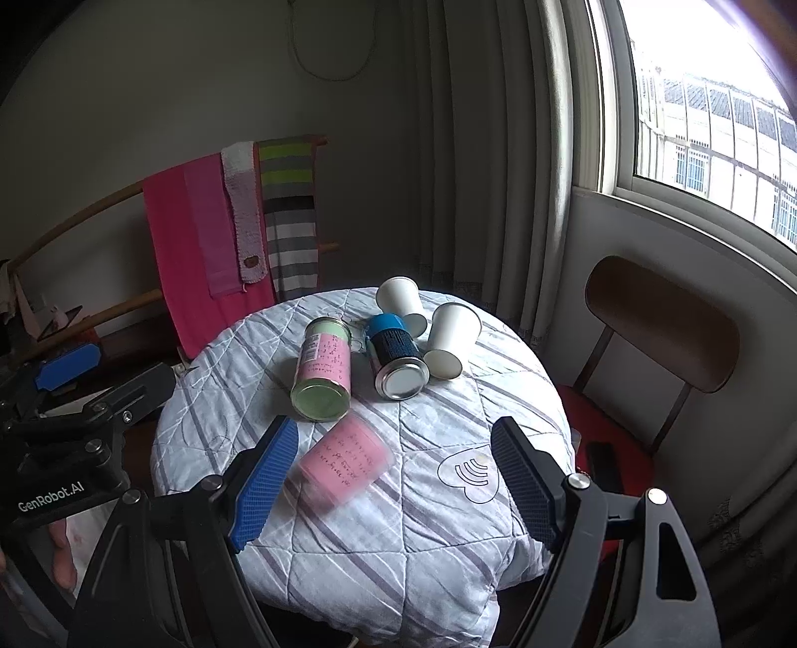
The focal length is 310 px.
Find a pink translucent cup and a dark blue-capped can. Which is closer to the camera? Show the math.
Pink translucent cup: at (349, 455), depth ≈ 24.8 cm
Dark blue-capped can: at (399, 368), depth ≈ 35.0 cm
Compare the depths: 24.8 < 35.0
Closer: pink translucent cup
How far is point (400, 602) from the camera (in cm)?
18.5
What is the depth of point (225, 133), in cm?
104.8
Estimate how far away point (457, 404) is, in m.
0.362
